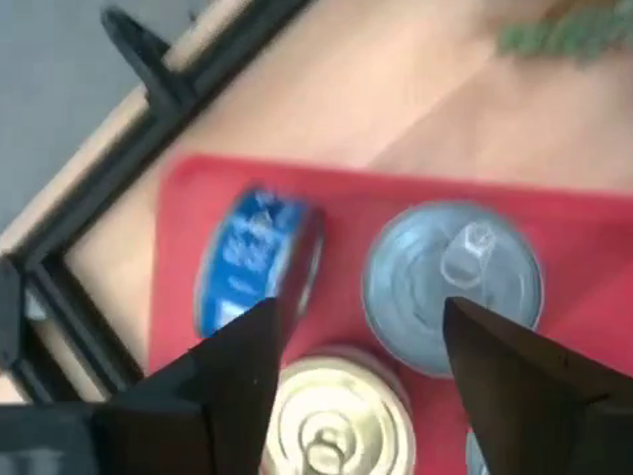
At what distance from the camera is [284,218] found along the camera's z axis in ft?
0.651

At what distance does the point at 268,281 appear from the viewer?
187 millimetres

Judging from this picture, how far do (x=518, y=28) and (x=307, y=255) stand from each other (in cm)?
16.6

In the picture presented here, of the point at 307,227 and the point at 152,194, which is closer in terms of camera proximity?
the point at 307,227

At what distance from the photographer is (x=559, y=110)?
0.227m

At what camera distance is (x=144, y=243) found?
29.7 centimetres

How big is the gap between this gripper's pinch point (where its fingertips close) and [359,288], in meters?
0.150

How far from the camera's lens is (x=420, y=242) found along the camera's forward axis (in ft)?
0.719

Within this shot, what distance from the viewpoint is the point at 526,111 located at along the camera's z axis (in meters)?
0.231

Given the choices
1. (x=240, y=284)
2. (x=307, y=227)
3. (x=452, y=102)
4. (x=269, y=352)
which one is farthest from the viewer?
(x=452, y=102)

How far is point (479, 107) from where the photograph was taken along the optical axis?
0.238 meters

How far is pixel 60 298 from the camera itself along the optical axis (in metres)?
0.302

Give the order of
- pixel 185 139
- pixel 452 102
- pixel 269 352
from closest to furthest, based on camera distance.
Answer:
pixel 269 352 < pixel 452 102 < pixel 185 139

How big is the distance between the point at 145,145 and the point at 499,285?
0.739 ft

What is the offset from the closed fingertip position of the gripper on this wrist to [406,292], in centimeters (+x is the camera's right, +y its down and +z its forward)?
(3.3, 0.8, 11.2)

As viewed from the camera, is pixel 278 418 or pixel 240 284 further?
pixel 278 418

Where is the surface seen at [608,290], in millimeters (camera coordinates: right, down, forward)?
(157, 29, 222)

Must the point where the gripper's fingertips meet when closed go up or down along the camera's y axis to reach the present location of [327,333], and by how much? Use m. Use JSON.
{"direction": "down", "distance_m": 0.039}

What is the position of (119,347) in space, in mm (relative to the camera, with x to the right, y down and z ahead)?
(-137, 77, 300)

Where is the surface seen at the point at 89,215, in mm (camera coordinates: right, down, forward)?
(-154, -15, 294)

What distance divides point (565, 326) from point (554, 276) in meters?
0.028

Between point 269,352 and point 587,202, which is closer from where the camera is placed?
point 269,352

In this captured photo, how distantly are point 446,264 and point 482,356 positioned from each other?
136 millimetres

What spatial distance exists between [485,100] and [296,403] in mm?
196

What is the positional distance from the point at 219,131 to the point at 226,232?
4.27 inches

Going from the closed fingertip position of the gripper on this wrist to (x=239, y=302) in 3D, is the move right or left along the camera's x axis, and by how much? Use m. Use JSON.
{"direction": "left", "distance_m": 0.048}

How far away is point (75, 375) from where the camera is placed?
316mm
